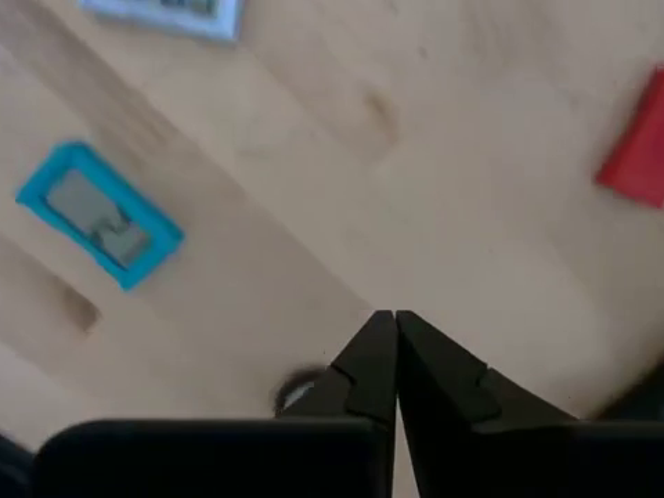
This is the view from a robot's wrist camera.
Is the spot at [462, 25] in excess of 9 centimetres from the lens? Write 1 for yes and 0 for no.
1
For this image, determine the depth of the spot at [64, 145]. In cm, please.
Approximately 19.5 centimetres.
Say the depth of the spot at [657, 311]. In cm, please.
Approximately 25.8 centimetres.
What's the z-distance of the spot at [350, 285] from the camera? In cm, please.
Approximately 23.6 centimetres.
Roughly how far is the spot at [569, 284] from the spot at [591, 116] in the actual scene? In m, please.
Approximately 0.091 metres.
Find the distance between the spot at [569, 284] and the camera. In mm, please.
Approximately 248 millimetres.
